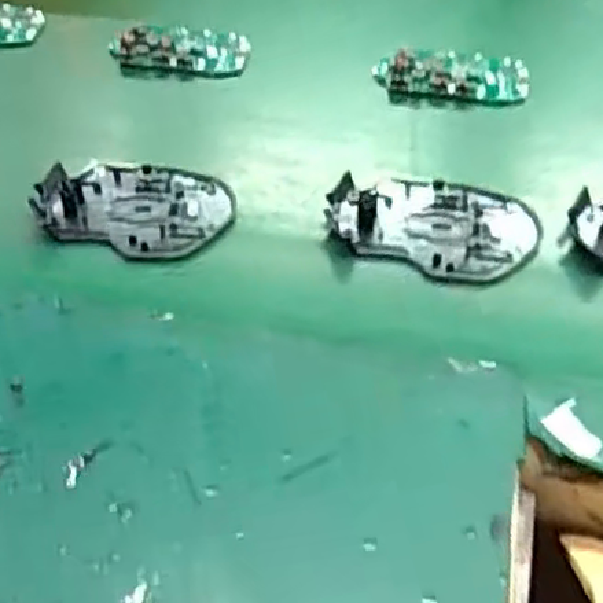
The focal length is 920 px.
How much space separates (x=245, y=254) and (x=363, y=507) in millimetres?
169

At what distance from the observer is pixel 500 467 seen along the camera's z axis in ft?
1.424

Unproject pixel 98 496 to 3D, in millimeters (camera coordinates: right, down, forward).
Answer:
(-94, 90, 421)

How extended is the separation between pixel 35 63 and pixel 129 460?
351 mm

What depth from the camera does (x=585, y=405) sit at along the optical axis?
458 mm

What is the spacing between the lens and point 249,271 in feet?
1.708

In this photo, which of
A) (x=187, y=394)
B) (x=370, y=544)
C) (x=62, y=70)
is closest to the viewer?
(x=370, y=544)

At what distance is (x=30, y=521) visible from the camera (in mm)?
412

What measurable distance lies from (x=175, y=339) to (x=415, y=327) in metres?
0.126

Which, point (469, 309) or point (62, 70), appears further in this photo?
point (62, 70)

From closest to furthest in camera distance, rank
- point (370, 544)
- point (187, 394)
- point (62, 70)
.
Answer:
point (370, 544)
point (187, 394)
point (62, 70)

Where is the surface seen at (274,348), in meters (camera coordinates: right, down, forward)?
(-0.015, 0.024, 0.482)

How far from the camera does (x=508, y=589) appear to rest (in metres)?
0.401

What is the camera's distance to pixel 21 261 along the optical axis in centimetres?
51.6

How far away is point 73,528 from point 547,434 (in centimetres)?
22.2

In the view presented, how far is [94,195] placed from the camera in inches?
22.32

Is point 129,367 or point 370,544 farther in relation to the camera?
point 129,367

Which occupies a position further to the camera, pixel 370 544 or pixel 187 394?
pixel 187 394

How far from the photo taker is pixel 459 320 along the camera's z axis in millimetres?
495

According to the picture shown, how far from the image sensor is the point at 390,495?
430mm

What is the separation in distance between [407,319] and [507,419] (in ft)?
0.252

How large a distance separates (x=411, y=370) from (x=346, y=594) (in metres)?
0.120

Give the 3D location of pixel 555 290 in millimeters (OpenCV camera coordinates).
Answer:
(136, -6, 517)
